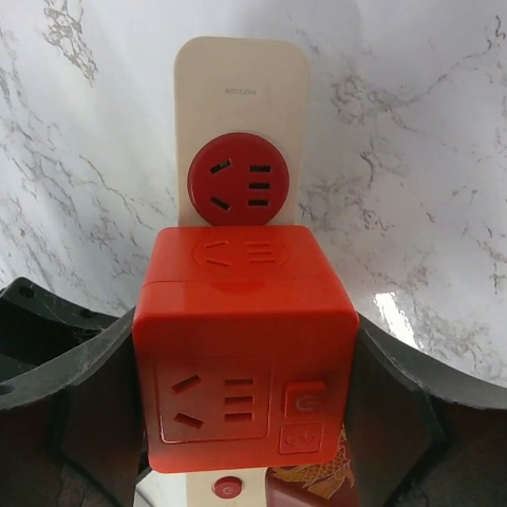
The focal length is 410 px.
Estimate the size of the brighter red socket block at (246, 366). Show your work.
Physical size ≈ 7.8 cm
Edge pixels: (242, 226), (249, 467)
Size in the image = sqrt((249 - 242)^2 + (467 - 226)^2) = 241 px
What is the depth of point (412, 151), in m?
0.158
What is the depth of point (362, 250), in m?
0.181
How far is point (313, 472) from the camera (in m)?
0.176
